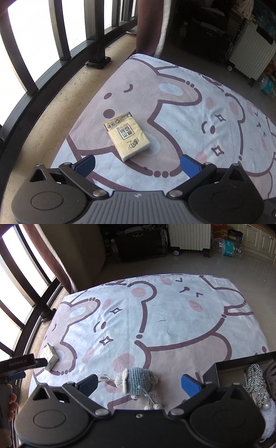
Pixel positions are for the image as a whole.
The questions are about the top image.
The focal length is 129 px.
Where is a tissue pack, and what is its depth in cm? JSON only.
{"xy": [126, 138], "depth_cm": 21.3}
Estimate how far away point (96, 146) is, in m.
0.229
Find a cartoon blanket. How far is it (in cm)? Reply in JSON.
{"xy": [215, 107], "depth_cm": 30.9}
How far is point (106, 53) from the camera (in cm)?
49.0
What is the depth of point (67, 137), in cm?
24.1
